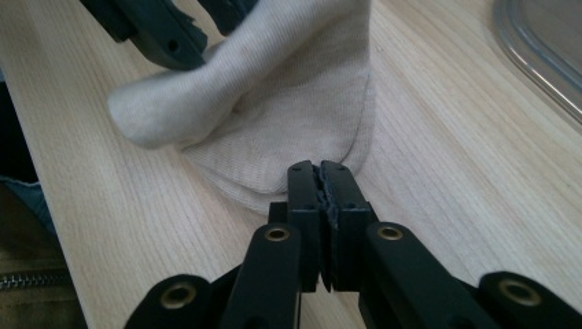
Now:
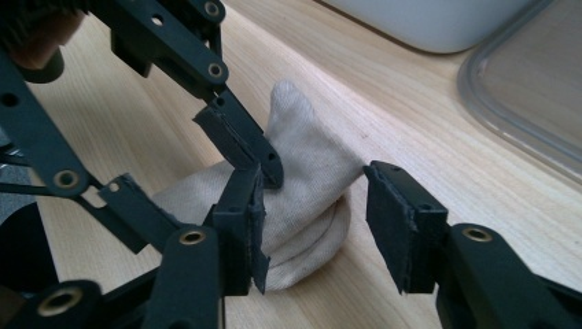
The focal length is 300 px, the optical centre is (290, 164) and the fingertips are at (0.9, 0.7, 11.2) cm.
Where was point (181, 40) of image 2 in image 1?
out of view
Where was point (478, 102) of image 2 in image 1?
[512, 28]
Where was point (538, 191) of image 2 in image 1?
[546, 132]
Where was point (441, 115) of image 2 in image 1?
[466, 40]
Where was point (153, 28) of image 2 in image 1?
out of view
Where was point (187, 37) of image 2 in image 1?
out of view
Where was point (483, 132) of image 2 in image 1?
[507, 65]
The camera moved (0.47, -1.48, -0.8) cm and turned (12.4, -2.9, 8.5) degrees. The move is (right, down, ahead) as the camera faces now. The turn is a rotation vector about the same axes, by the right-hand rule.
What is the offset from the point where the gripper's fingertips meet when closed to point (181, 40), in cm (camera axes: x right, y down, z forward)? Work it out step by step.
Match in image 1: out of view, so can't triangulate
Depth by eye: about 9.9 cm
Right of the camera = (x - centre x) * depth / focal length = (181 - 290) * 9.9 / 300 = -3.6 cm
Down from the camera = (y - centre y) * depth / focal length = (40 - 164) * 9.9 / 300 = -4.1 cm
From the fingertips = (right, down, depth) - fingertips = (-3.6, -4.1, 9.9) - (0.9, 0.7, 11.2) = (-4.5, -4.8, -1.3) cm
Is that point where the fingertips would close? no
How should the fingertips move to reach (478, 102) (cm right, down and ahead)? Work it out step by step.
Match in image 1: (512, 28)
Lens distortion: small
Without the rotation = (512, 28) rotated by (-12.4, 2.9, -8.5) degrees = (500, 67)
Parallax in y = 67 - 102 = -35 px
Pixels from centre = 67 - 164 = -97 px
Depth = (focal length * move down - pixels from centre * move ahead) / parallax = (300 * (-1.48) - (-97) * (-0.8)) / (-35) = (-444 - 77.6) / (-35) = -521.6 / (-35) = 14.9 cm
Right of the camera = (x - centre x) * depth / focal length = (478 - 290) * 14.9 / 300 = 9.3 cm
Down from the camera = (y - centre y) * depth / focal length = (102 - 164) * 14.9 / 300 = -3.1 cm
From the fingertips = (right, down, depth) - fingertips = (9.3, -3.1, 14.9) - (0.9, 0.7, 11.2) = (8.4, -3.8, 3.7) cm
Is that point where the fingertips would close? no
